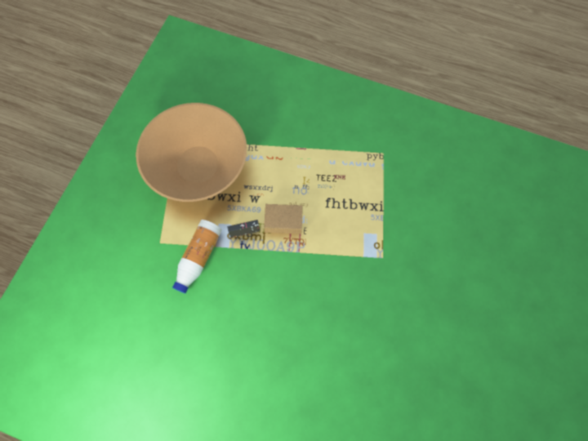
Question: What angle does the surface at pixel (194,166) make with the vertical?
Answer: approximately 90 deg

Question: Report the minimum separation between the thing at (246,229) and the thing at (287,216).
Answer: approximately 1.0 cm

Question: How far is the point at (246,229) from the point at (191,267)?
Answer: approximately 13.4 cm

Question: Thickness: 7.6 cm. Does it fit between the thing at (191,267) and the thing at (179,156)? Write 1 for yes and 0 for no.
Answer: 0

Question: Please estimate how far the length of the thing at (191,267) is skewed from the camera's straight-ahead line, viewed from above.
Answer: approximately 21 deg

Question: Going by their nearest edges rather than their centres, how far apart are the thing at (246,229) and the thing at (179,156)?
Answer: approximately 6.7 cm

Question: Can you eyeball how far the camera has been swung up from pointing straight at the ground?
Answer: approximately 19 deg

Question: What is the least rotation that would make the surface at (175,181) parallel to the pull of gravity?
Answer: approximately 46 deg

